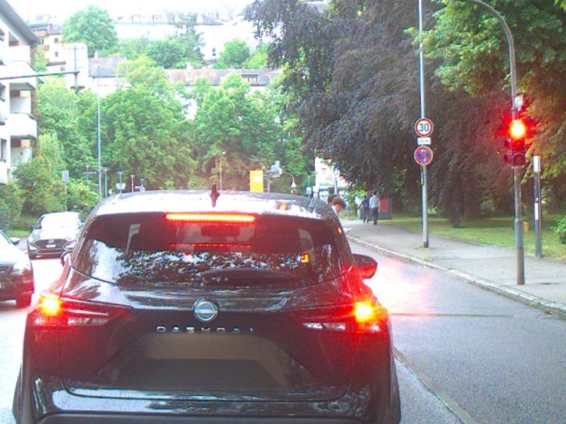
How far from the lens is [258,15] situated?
208 ft

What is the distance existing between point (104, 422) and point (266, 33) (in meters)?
60.5

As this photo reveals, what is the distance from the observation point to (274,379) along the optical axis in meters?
5.13

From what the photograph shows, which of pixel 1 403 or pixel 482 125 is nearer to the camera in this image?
pixel 1 403

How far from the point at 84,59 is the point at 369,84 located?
23064mm

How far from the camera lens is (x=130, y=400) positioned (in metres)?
5.05

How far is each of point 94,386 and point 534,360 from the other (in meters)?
8.25

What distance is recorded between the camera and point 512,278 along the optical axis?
2506 cm

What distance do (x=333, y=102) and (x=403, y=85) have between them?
45.2ft

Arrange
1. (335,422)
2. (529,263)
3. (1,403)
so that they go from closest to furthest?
(335,422), (1,403), (529,263)

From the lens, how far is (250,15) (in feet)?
210

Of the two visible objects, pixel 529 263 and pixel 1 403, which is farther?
pixel 529 263

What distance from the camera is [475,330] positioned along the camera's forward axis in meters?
15.7

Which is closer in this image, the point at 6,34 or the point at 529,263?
the point at 529,263

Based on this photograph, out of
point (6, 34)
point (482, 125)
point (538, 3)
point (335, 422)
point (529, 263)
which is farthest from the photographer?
point (6, 34)

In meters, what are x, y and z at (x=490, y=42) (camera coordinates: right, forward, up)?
(5.57, 31.78, 4.35)

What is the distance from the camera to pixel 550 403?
9.60 meters

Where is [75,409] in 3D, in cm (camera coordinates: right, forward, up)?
(-89, 508, -81)

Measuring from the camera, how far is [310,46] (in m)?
63.9

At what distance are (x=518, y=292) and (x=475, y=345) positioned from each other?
8.23m

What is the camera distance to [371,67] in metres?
48.8

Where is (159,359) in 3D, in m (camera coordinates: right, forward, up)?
(-0.53, 5.10, -0.61)

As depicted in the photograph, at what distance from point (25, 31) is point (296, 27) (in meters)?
18.2
